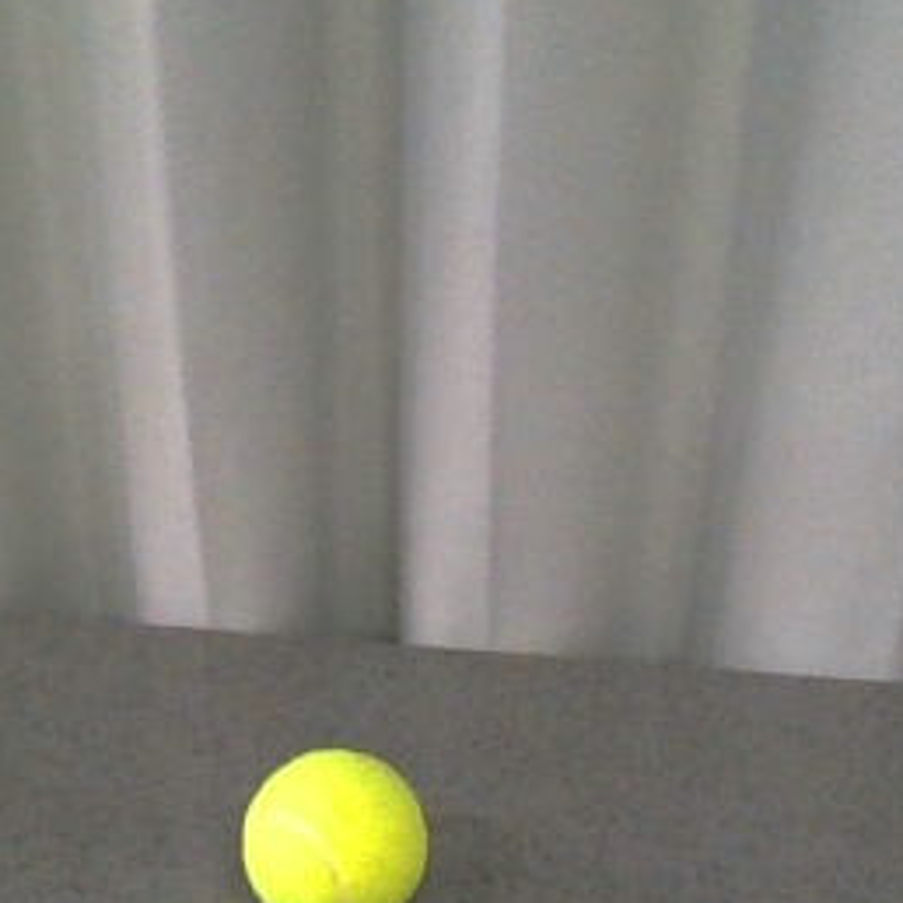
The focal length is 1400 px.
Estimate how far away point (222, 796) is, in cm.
60.6
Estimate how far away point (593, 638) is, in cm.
73.1
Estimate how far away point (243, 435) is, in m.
0.683
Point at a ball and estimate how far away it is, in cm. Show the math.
Position in the image: (337, 827)
Opposite edges: (243, 843), (425, 843)
Size in pixels = 425 - 243 = 182 px
True size ≈ 6.8 cm
Distance from the camera = focal length · true size / size in pixels = 1400 · 6.8 / 182 = 52.3 cm
